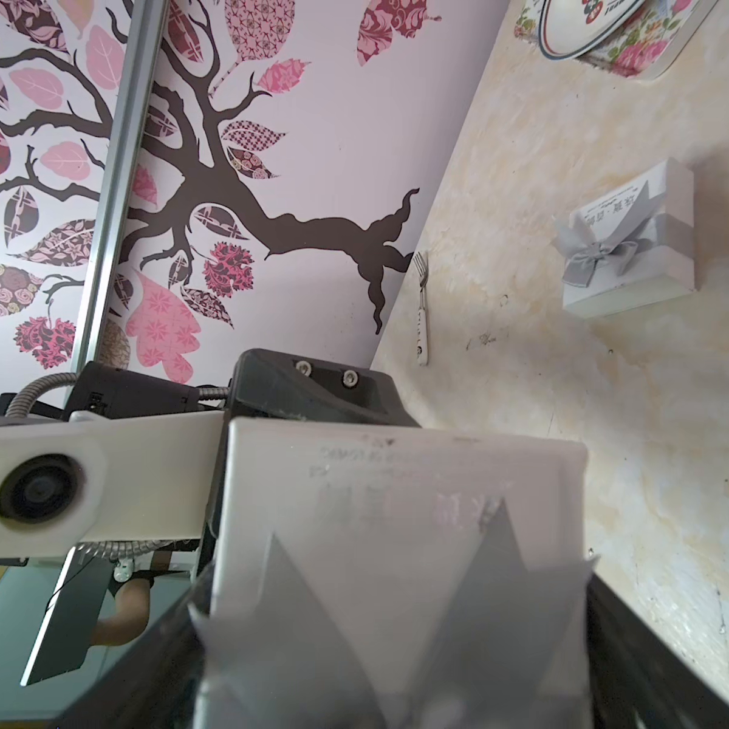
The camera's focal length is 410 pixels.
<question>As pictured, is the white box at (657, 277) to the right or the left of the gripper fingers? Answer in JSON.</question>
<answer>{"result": "right"}</answer>
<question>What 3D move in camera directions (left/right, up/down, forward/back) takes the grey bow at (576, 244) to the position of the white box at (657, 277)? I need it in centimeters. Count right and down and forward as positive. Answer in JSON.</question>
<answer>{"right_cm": 2, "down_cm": 3, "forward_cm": -6}</answer>
